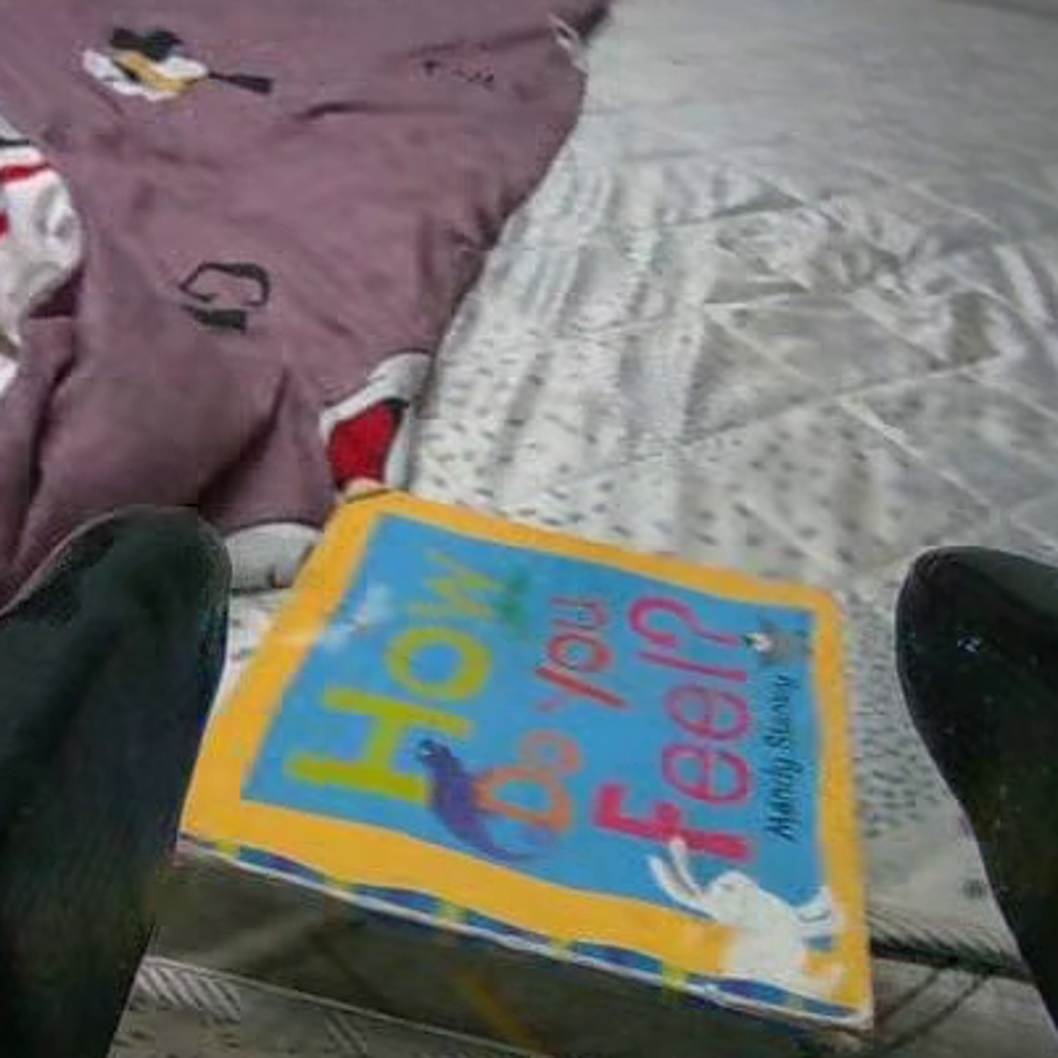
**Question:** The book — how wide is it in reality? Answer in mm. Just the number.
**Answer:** 187

